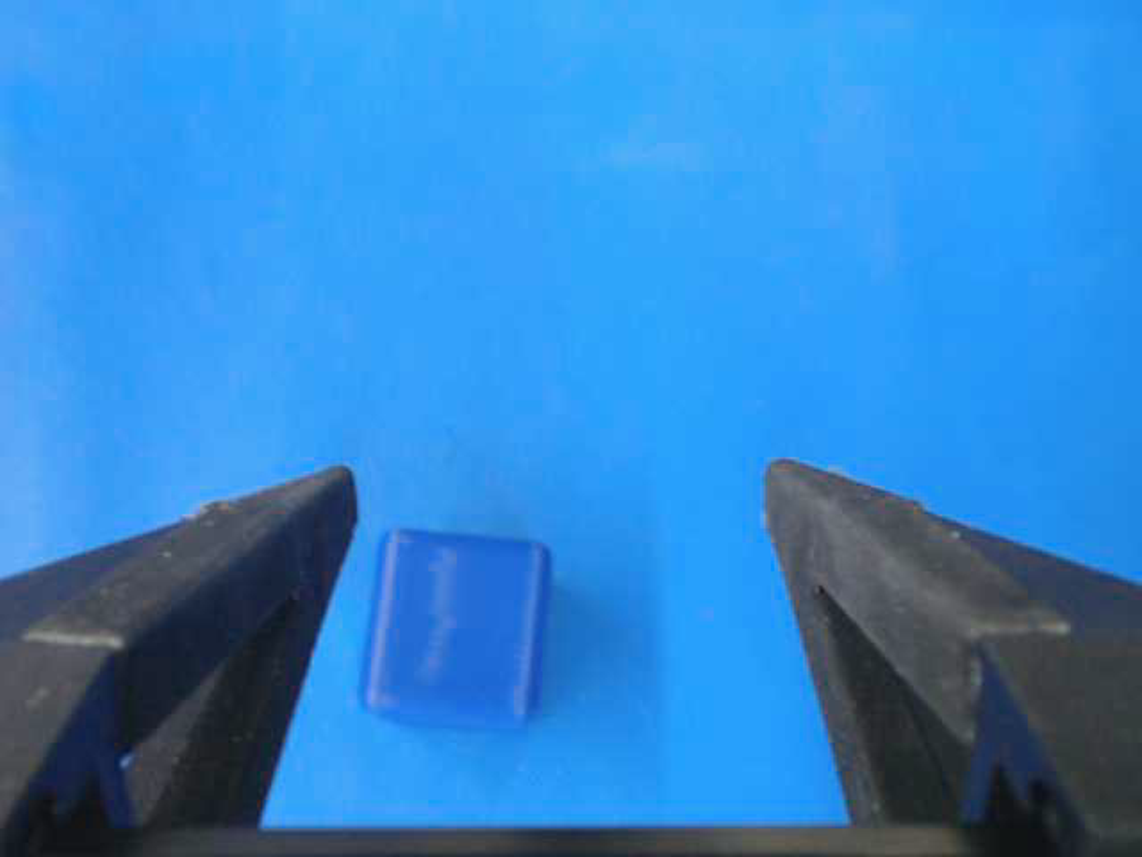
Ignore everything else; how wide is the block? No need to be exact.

~4 cm

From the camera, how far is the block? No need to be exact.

~26 cm

